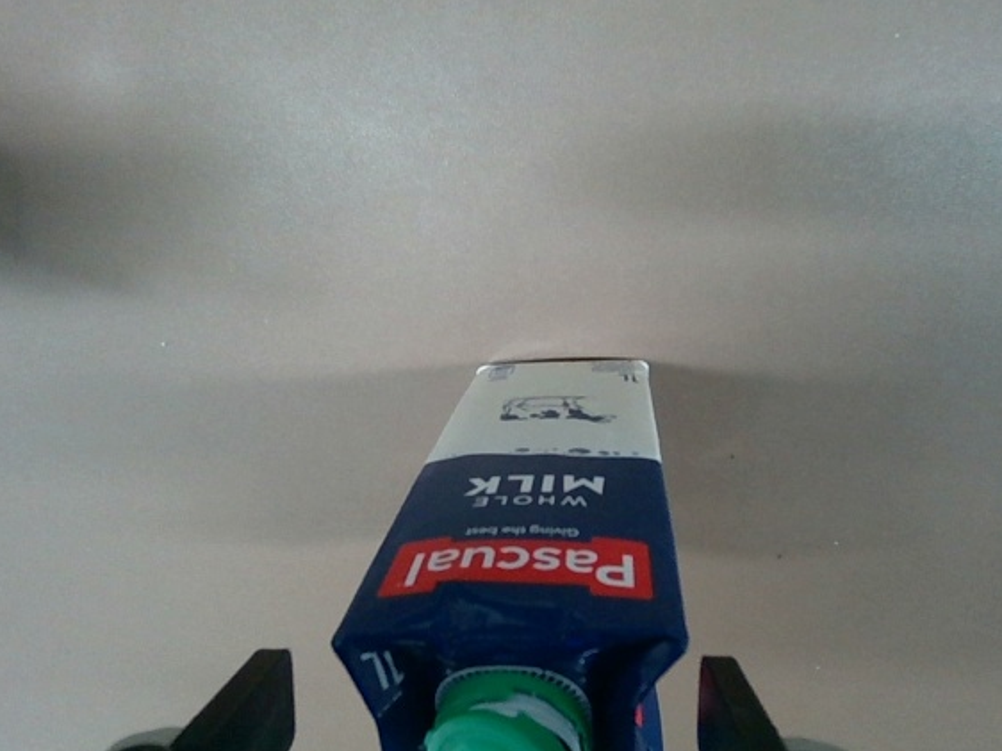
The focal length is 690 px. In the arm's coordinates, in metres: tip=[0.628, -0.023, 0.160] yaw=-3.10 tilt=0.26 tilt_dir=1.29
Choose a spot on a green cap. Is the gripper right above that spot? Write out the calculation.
Green cap: pixel (509, 741)
Where the gripper would land: (546, 447)
Error right in the picture ~ 0.008 m, ignoring height (the point only appears left of the landing spot because of the viewpoint)
Error up in the picture ~ 0.024 m, ignoring height (the point only appears below the landing spot because of the viewpoint)
Picture right, in the arm's axes = (cos(yaw), sin(yaw)) = (cos(-3.10), sin(-3.10)) = (-0.999, -0.042)
Picture up, in the arm's axes = (-sin(yaw), cos(yaw)) = (0.042, -0.999)
Move = error right * picture right + error up * picture up = 0.008 * (-0.999, -0.042) + 0.024 * (0.042, -0.999) = (-0.007, -0.024) m
Target = tip + move = (0.628, -0.023) + (-0.007, -0.024) = (0.621, -0.047) m
Distance to move = sqrt((-0.007)**2 + (-0.024)**2) = 0.025 m
Lined up (within 0.02 m)? 0.025 >= 0.02, so no
